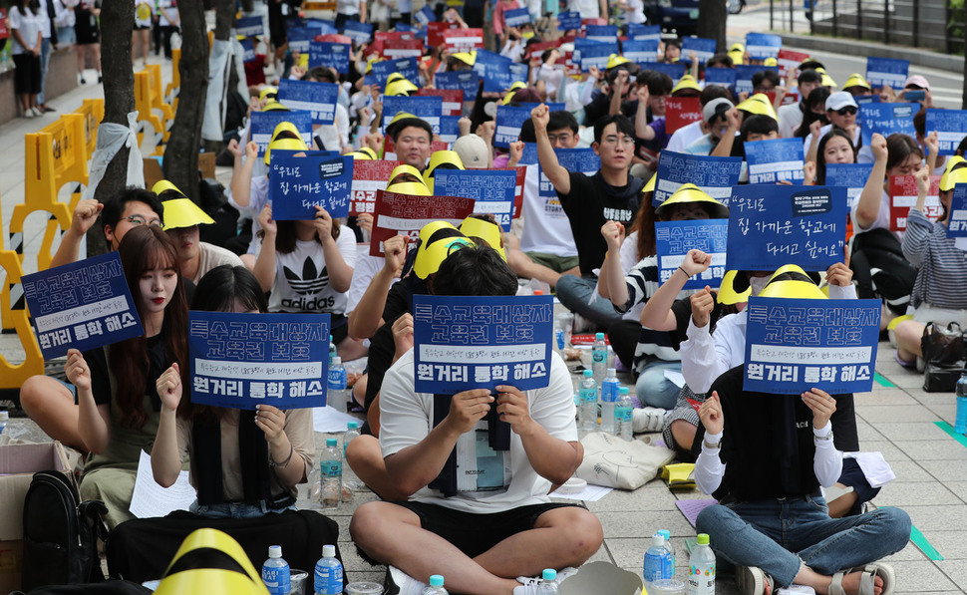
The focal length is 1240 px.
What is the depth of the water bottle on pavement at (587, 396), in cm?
759.0
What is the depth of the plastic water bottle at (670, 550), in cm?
518.4
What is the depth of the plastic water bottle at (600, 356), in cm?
837.9
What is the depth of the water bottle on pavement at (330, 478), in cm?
642.2
